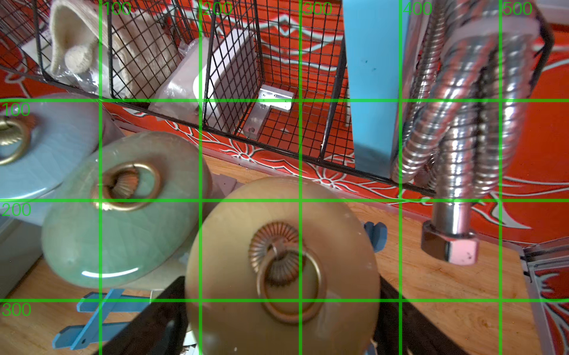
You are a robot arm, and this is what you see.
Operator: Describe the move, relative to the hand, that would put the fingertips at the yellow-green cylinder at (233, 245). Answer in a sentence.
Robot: To touch the yellow-green cylinder at (233, 245), the robot must shift its gripper 1.7 cm left, 3.1 cm up and 0.7 cm back.
